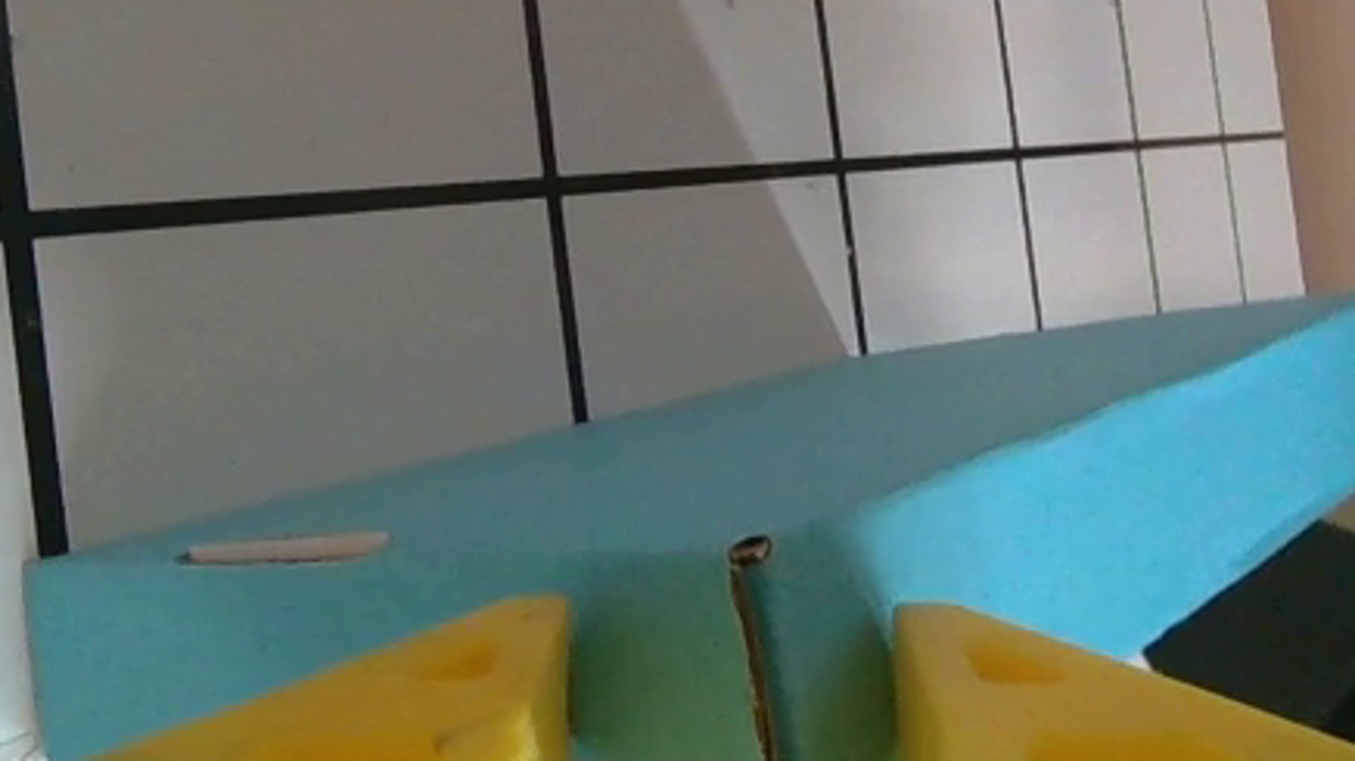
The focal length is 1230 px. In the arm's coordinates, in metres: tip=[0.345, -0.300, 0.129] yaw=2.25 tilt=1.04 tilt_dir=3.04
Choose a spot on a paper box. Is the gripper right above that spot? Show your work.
Paper box: pixel (1070, 486)
Where the gripper would land: (727, 662)
Error right in the image ≈ 0.043 m
Error up in the image ≈ 0.013 m
Image right, in the arm's axes = (cos(yaw), sin(yaw)) = (cos(2.25), sin(2.25)) = (-0.628, 0.778)
Image up, in the arm's axes = (-sin(yaw), cos(yaw)) = (-0.778, -0.628)
Move = error right × image right + error up × image up = 0.043 × (-0.628, 0.778) + 0.013 × (-0.778, -0.628) = (-0.037, 0.025) m
Target = tip + move = (0.345, -0.300) + (-0.037, 0.025) = (0.308, -0.275) m
Distance to move = √((-0.037)² + 0.025²) = 0.045 m
Lined up (within 0.02 m)? 0.045 ≥ 0.02, so no
